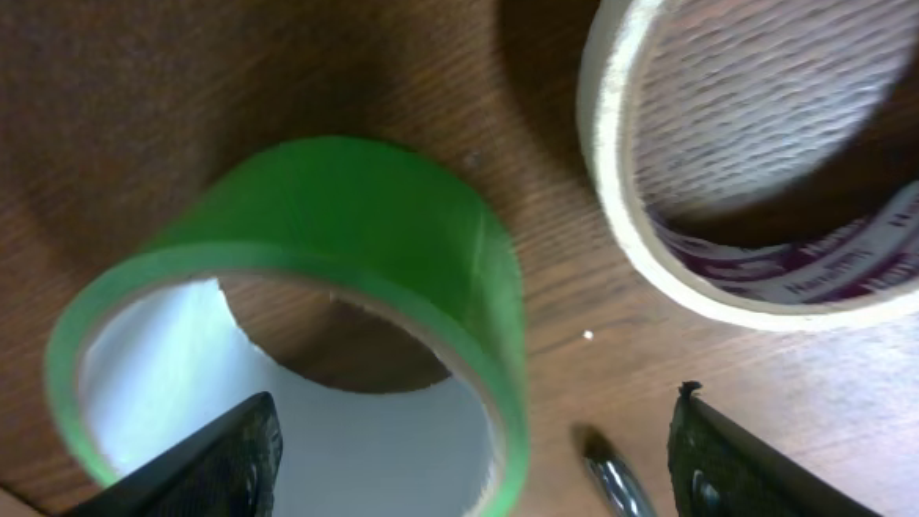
**Question:** If the robot picked up the green tape roll near [340, 212], which horizontal direction would it need to carry it to reach the pale tape roll near [855, 278]?
**Answer:** right

**Question:** Is the slim dark pen near [611, 475] currently positioned right of the claw?
**Answer:** yep

**Question:** Is the pale tape roll near [855, 278] farther from the camera than the slim dark pen near [611, 475]? Answer farther if so, closer if not.
**Answer:** closer

**Question:** In the photo, compared with the slim dark pen near [611, 475], is the green tape roll near [340, 212] down or up?
**Answer:** up

**Question:** Considering only the image's vertical axis, to reach the pale tape roll near [855, 278], which way does the slim dark pen near [611, 475] need to move?
**Answer:** up

**Question:** To reach the green tape roll near [340, 212], which is stationary, would the slim dark pen near [611, 475] move closer to the camera or farther from the camera?
**Answer:** closer

